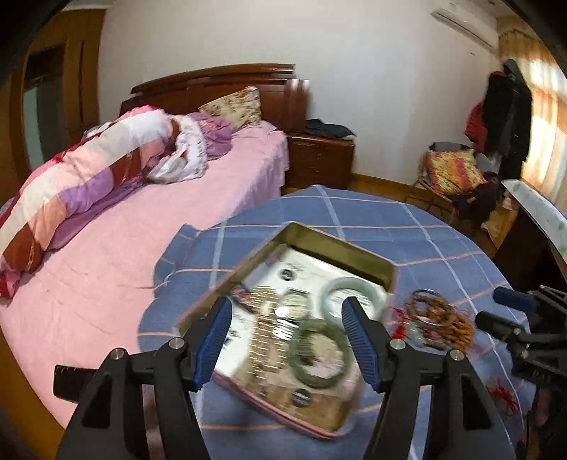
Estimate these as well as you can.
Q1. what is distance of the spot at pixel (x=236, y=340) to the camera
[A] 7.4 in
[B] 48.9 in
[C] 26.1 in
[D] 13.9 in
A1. A

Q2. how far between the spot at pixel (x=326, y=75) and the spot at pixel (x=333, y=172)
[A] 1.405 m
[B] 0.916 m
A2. B

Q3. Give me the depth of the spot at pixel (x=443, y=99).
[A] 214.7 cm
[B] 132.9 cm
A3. B

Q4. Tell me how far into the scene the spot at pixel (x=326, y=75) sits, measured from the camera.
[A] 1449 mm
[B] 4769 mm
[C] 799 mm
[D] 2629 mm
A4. A

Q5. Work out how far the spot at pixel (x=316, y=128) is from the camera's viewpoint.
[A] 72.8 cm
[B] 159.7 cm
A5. B

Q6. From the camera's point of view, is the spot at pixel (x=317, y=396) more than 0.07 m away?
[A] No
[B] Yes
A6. B

